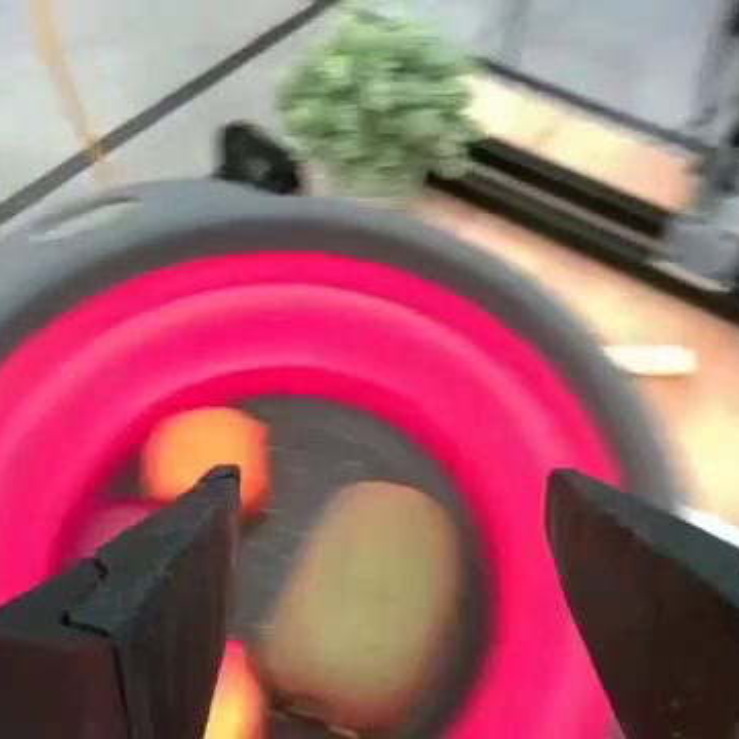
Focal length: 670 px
The orange fruit at (208, 438), left or right of the fingertips, and how much? -> Around 5.0 cm to the left.
Distance of the orange fruit at (208, 438) from the lens? -> Depth: 21.6 cm.
